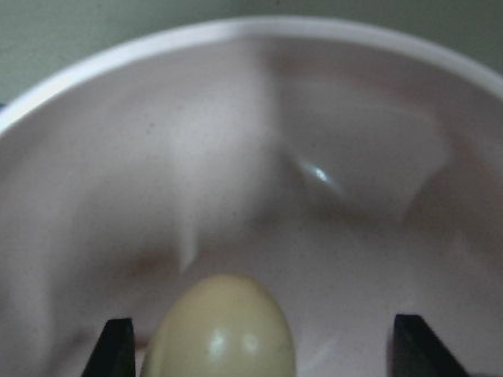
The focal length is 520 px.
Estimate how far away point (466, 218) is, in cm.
15.7
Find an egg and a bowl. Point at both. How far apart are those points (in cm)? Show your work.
Egg: pixel (214, 346), depth ≈ 12.8 cm
Bowl: pixel (251, 28), depth ≈ 13.3 cm
Gap in the image plane ≈ 8.1 cm
Depth gap = 13.3 - 12.8 = 0.5 cm
Distance = √(gap in the image plane² + depth gap²) = √(8.1² + 0.5²) = 8.1 cm
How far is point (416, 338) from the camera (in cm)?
13.4
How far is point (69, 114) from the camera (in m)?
0.127
